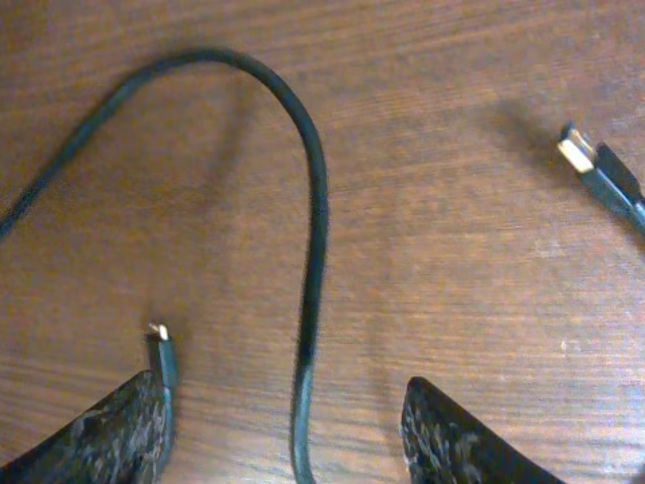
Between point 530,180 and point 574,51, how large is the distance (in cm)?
4.8

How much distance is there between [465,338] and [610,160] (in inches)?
3.14

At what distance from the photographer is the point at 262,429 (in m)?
0.19

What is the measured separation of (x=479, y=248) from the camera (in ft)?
0.56

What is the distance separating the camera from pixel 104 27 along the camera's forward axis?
0.20 meters

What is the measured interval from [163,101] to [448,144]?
125 millimetres

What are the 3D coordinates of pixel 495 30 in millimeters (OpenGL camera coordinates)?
(64, 79, -166)

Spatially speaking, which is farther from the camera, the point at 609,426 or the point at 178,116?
the point at 178,116

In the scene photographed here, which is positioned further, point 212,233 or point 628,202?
point 212,233

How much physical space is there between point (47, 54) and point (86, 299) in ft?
0.40

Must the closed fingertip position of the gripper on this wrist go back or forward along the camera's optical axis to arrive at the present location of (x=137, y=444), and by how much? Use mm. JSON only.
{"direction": "back", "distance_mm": 20}

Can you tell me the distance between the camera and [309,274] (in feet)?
0.60

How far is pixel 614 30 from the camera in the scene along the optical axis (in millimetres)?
159

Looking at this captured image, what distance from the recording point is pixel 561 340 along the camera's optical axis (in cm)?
16.7

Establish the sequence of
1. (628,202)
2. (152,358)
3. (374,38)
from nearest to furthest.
1. (628,202)
2. (374,38)
3. (152,358)

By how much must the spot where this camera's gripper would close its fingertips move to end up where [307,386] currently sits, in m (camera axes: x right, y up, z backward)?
(0.001, -0.028, -0.091)

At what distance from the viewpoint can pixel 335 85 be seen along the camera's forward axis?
0.18m

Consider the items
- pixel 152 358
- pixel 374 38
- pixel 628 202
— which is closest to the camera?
pixel 628 202

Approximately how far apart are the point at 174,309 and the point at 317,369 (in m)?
0.07

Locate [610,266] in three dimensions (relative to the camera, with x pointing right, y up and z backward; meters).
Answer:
(0.103, -0.009, -0.163)

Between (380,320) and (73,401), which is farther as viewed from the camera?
(73,401)

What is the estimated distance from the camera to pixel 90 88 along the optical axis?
20.0 cm

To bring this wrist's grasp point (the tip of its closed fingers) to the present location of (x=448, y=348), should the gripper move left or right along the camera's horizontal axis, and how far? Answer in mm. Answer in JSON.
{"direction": "right", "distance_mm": 57}

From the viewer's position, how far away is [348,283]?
0.18m

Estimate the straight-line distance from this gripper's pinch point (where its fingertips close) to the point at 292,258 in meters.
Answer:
0.09

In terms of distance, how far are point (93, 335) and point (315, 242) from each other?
0.398ft

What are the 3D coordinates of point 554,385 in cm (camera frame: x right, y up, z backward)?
(8.6, -5.4, -16.8)
